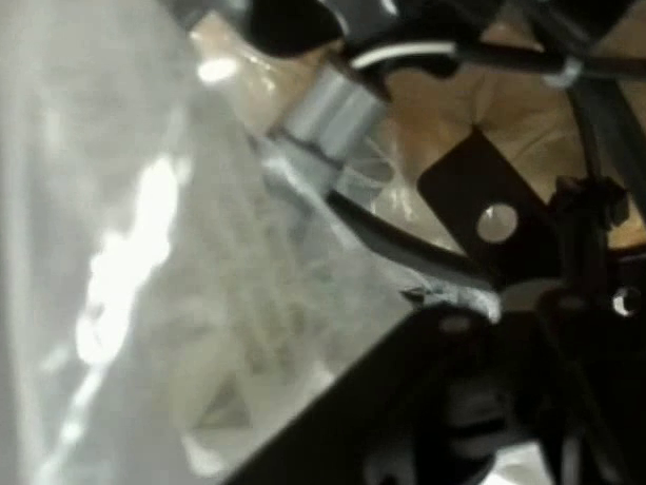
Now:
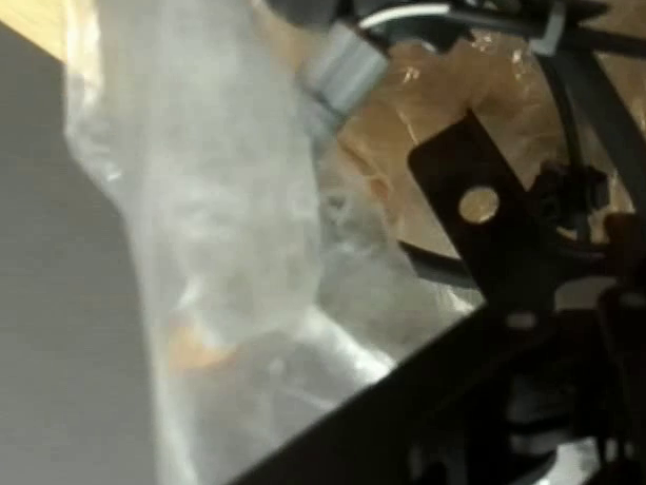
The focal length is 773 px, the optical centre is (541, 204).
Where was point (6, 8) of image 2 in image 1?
out of view
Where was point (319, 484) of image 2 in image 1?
on the gripper
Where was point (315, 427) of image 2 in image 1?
on the gripper
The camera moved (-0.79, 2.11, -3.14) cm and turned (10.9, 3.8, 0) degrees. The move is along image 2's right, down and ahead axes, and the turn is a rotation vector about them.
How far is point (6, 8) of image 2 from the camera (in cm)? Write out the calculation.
Match in image 1: out of view, so can't triangulate
Depth by eye: about 21.9 cm
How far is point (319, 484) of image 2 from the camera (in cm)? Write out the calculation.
Match in image 1: it moves with the camera, so can't triangulate
Depth by eye: about 8.6 cm
